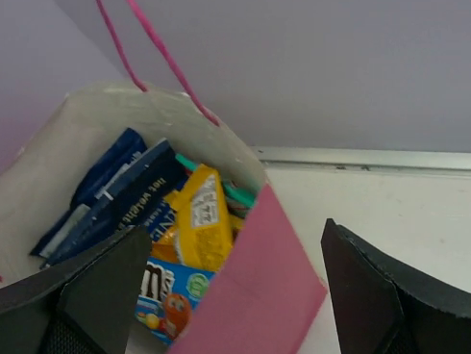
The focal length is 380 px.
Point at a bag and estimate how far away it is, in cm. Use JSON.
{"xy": [249, 325], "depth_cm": 24.9}
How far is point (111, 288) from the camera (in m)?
0.12
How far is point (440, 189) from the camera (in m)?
0.42
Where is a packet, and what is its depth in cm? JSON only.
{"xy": [174, 288], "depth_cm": 26.9}
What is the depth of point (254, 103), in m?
0.43
